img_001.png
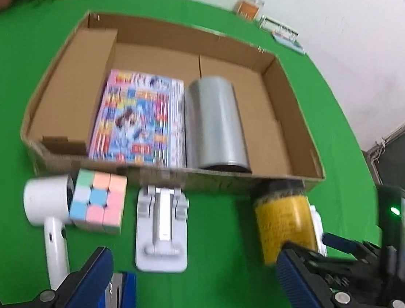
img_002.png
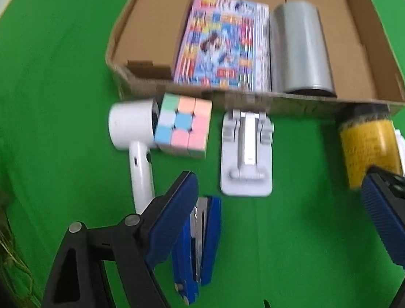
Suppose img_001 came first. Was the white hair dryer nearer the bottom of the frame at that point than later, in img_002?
yes
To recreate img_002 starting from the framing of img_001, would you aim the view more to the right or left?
left
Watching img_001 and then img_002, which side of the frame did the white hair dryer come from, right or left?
left
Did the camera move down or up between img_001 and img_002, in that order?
down
